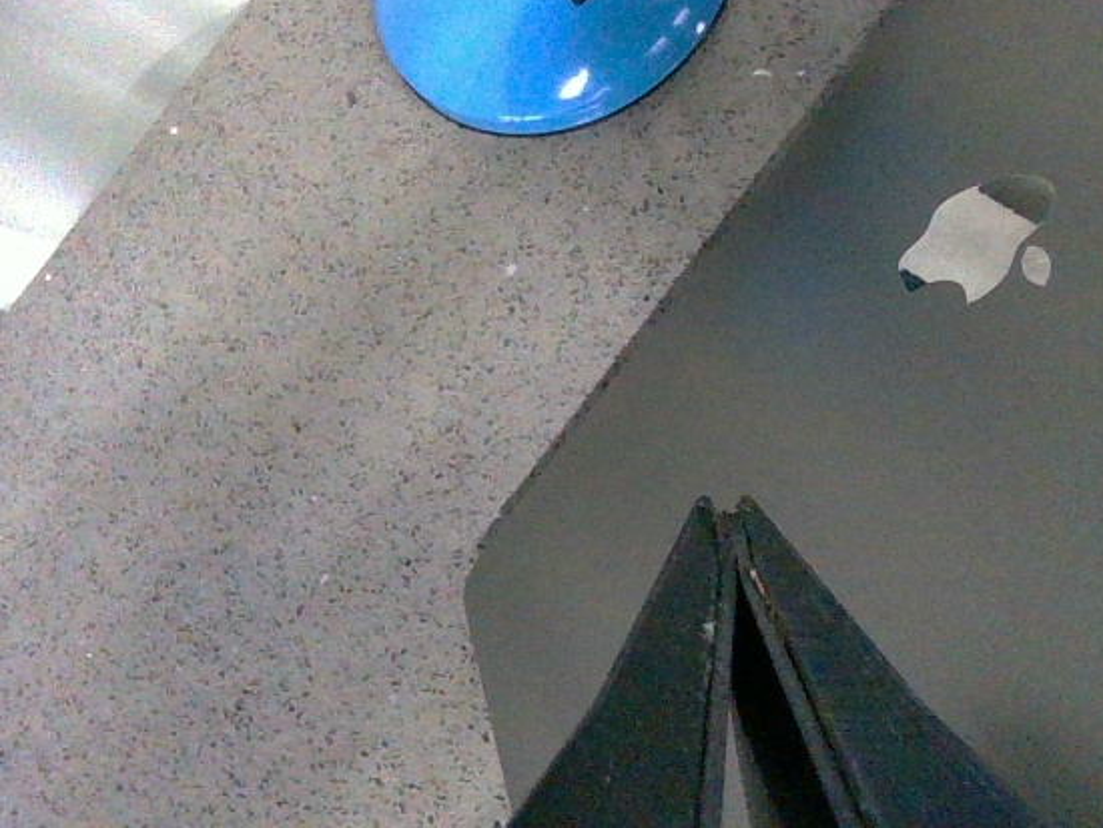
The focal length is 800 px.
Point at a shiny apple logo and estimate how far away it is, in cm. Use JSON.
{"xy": [979, 237], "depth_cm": 23.3}
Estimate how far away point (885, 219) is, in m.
0.24
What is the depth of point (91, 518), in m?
0.30
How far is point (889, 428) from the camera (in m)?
0.23
